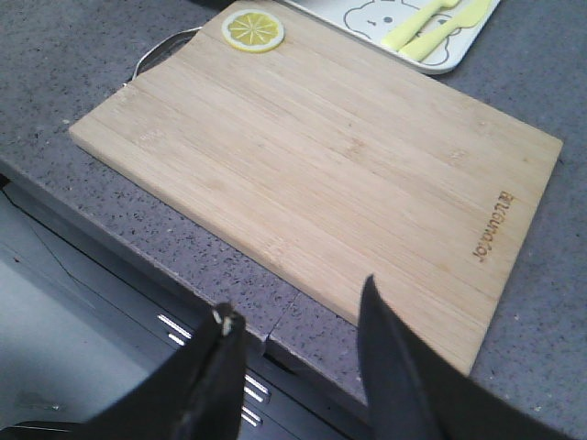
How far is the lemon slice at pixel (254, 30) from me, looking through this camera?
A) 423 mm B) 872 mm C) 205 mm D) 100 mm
A

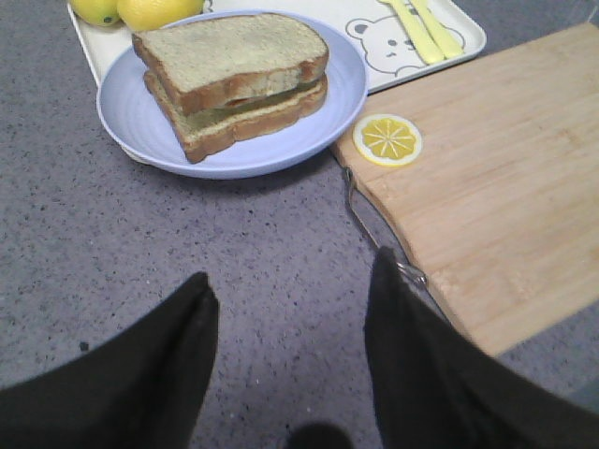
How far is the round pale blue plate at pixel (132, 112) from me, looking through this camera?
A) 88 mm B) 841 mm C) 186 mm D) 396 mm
D

